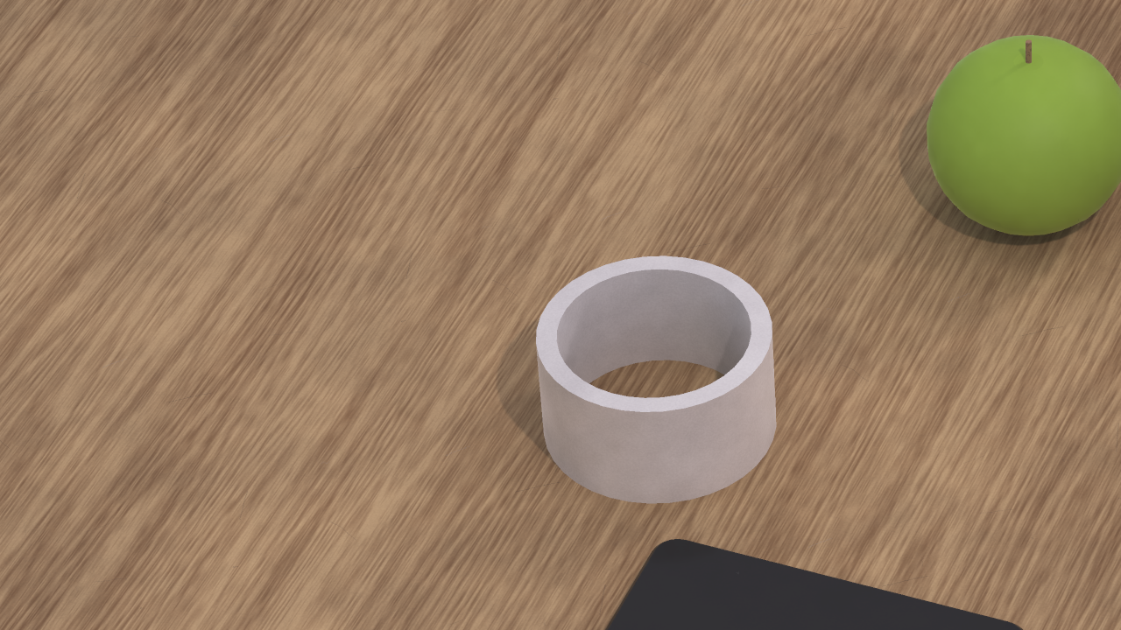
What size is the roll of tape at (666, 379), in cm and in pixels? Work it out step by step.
Actual size ≈ 9.1 cm
Edge pixels: (539, 385), (773, 374)
Apparent size = √((773 - 539)² + (385 - 374)²) = 234 px
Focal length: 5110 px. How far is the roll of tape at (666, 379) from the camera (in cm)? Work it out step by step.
Depth = focal length · actual size / apparent size = 5110 · 9.1 / 234 = 198.7 cm
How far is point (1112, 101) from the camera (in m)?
2.058
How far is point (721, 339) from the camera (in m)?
2.028
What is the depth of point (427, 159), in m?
2.154
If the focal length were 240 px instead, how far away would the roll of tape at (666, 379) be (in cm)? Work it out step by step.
Depth = focal length · actual size / apparent size = 240 · 9.1 / 234 = 9.3 cm
